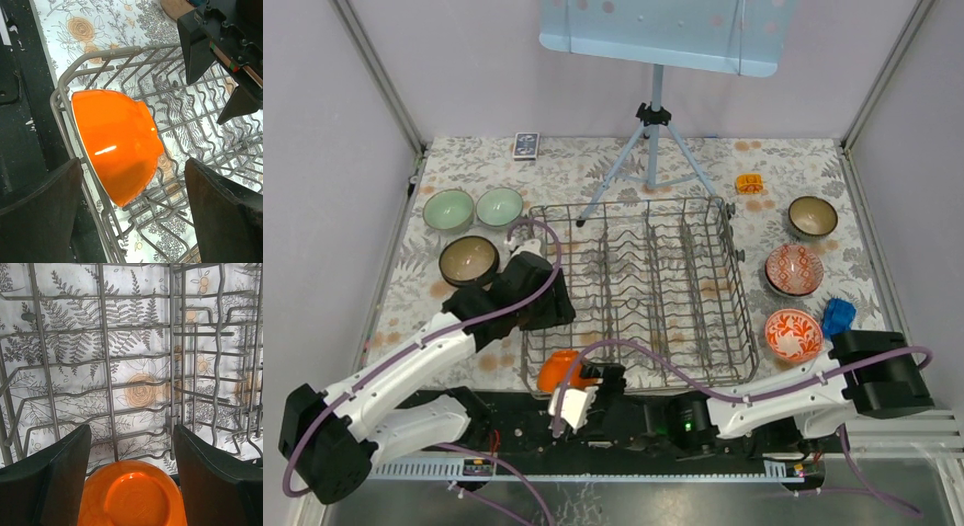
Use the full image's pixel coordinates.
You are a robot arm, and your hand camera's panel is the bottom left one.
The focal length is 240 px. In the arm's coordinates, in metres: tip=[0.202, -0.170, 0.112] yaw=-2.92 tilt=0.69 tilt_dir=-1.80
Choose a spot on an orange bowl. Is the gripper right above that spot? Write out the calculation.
Orange bowl: at (130, 496)
Going straight down, the gripper lands at: (100, 392)
Offset right in the picture ≈ 0.005 m
Offset up in the picture ≈ -0.069 m
Picture right, in the arm's axes = (cos(yaw), sin(yaw)) = (cos(-2.92), sin(-2.92)) = (-0.976, -0.220)
Picture up, in the arm's axes = (-sin(yaw), cos(yaw)) = (0.220, -0.976)
Move = offset right · picture right + offset up · picture up = 0.005 · (-0.976, -0.220) + (-0.069) · (0.220, -0.976) = (-0.020, 0.066) m
Target = tip + move = (0.202, -0.170) + (-0.020, 0.066) = (0.182, -0.104) m
Distance to move = √((-0.020)² + 0.066²) = 0.069 m
Lined up (within 0.02 m)? 0.069 ≥ 0.02, so no
